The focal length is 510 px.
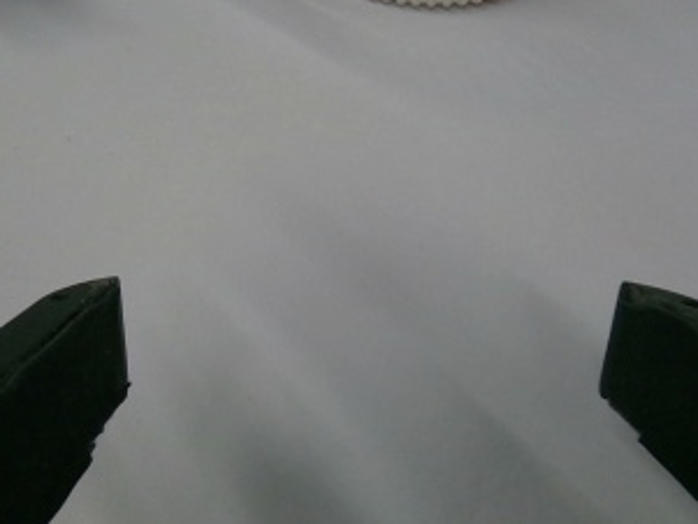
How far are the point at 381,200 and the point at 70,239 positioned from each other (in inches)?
4.07

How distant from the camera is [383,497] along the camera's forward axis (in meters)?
0.11

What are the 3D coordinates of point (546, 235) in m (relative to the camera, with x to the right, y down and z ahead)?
(0.059, -0.008, 0.156)

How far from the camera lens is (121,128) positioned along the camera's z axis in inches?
7.60

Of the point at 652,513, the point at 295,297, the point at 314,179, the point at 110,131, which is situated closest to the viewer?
the point at 652,513

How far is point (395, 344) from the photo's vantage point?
0.445 feet

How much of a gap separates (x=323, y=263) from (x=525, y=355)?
0.06 meters

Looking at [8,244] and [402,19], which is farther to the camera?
[402,19]

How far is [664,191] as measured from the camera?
165 millimetres

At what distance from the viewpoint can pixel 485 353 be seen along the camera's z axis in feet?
0.44

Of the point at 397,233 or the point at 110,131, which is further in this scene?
the point at 110,131

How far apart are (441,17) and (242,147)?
0.12 m

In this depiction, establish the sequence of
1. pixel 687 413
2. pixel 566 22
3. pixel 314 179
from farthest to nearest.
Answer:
pixel 566 22, pixel 314 179, pixel 687 413

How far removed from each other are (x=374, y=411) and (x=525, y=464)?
3.6 cm

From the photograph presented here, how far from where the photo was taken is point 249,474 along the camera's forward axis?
117mm

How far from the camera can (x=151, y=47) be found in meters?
0.23

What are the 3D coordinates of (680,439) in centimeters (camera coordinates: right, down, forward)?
(4.8, 2.6, 7.7)

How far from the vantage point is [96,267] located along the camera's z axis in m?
0.15

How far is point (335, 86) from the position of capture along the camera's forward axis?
8.01 inches

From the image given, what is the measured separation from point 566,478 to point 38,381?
10.8 cm

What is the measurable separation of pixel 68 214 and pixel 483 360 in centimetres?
14.2

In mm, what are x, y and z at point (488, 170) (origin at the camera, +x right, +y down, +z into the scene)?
(47, -31, 173)

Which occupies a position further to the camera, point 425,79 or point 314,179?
point 425,79
